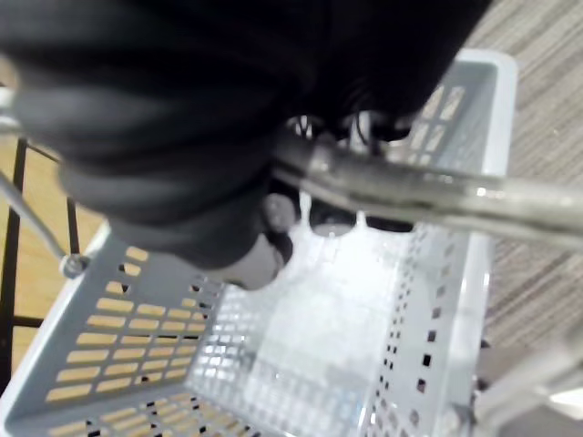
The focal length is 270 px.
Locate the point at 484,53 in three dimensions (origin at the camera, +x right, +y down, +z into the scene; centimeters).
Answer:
(12.6, -11.1, 17.1)

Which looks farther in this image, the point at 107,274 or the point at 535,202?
the point at 107,274

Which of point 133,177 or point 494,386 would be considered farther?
point 494,386

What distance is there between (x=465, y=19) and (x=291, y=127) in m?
0.04

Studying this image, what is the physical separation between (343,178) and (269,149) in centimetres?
1.9

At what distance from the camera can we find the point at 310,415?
0.30 meters

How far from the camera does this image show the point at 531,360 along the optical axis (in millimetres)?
82

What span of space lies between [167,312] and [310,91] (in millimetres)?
284

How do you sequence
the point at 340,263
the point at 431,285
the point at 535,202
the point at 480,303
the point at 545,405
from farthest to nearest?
the point at 340,263
the point at 431,285
the point at 480,303
the point at 545,405
the point at 535,202

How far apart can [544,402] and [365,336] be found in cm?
22.9

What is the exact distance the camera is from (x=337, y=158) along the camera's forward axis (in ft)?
0.21

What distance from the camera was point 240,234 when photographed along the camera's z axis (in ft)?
0.24

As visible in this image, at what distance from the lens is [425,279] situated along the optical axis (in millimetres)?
201

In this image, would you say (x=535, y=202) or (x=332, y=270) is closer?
(x=535, y=202)

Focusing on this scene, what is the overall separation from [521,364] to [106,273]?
24.9cm

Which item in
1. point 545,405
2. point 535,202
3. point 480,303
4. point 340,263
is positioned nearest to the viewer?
point 535,202

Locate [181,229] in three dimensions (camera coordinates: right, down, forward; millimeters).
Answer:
(-23, 0, 62)

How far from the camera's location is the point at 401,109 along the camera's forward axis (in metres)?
0.08

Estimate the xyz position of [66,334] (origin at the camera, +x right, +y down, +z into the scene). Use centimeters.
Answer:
(-16.0, 7.8, 20.2)

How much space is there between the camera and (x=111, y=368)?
0.26 m

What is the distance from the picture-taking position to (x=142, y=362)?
0.926 ft

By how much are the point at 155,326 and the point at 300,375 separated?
0.544 feet

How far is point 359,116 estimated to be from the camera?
8.6cm
